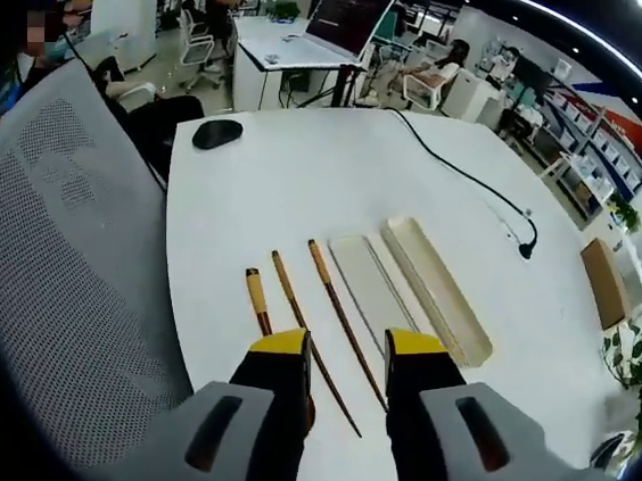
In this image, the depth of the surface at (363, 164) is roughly 428 millimeters.
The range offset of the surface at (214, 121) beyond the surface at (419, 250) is 69 millimeters.
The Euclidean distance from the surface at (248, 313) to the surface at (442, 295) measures 236 millimeters.
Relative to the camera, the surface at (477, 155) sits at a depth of 582 millimeters.
